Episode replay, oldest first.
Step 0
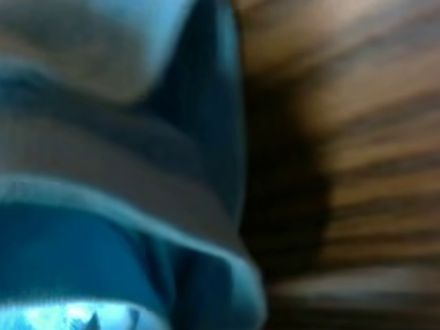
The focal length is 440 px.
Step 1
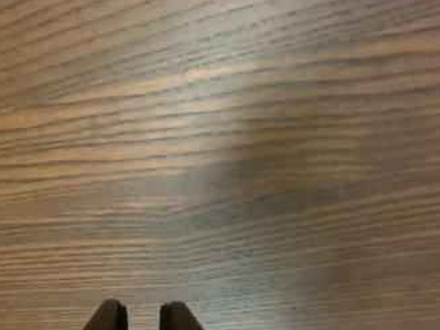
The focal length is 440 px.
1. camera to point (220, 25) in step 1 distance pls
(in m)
0.232 meters
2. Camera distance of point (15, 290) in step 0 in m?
0.059 meters
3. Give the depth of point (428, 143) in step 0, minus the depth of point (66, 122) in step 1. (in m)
-0.200 meters
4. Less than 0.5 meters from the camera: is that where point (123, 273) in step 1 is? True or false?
True
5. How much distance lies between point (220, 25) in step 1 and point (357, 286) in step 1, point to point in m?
0.160 meters
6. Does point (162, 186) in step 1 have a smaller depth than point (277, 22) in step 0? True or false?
False
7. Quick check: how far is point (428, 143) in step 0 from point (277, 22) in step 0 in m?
0.019 meters
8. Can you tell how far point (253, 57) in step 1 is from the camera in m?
0.235 meters
